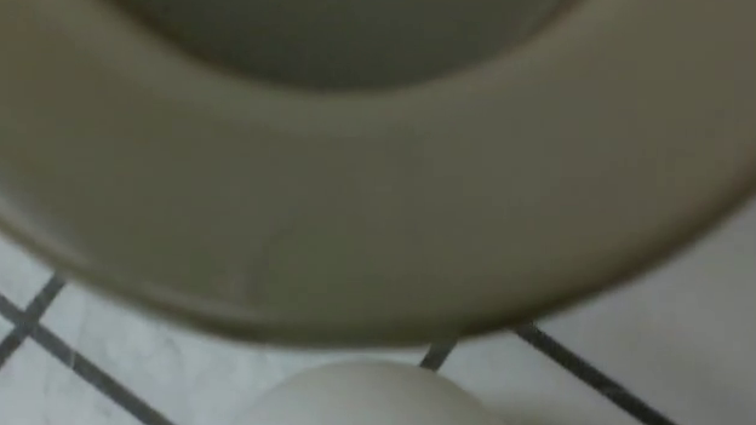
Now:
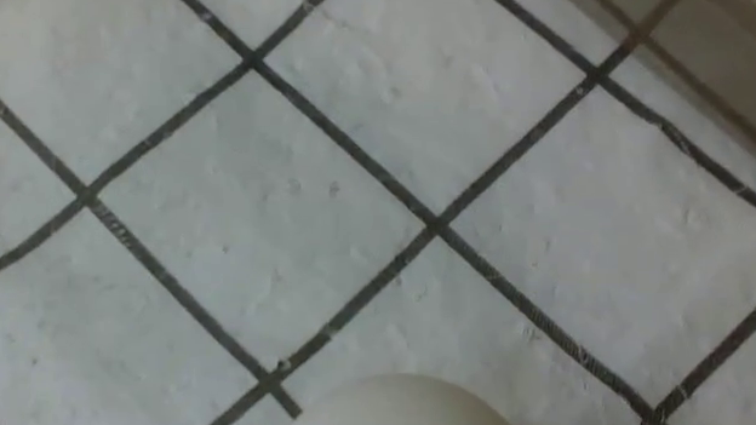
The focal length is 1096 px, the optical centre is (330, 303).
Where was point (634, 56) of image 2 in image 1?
out of view
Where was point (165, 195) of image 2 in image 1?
out of view
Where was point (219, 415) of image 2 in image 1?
out of view
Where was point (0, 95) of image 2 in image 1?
out of view
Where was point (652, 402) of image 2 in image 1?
out of view
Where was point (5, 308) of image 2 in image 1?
out of view
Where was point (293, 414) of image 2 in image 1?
out of view
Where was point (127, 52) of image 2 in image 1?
out of view
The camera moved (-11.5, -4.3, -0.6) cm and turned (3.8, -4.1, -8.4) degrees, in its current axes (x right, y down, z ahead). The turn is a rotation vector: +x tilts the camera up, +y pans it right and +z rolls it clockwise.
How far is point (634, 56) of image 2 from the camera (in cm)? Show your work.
Same point in image 1: out of view, so can't triangulate
Estimated depth ~ 19.3 cm
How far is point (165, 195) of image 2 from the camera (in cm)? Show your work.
Same point in image 1: out of view, so can't triangulate
Estimated depth ~ 19.4 cm
